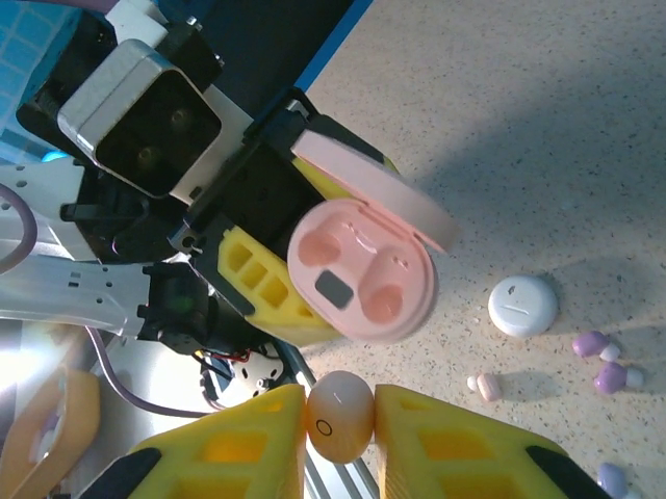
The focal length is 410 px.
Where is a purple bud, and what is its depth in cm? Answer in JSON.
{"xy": [590, 343], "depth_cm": 27.5}
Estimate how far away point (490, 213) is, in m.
0.37
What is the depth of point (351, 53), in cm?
61.2
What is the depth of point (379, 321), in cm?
13.0
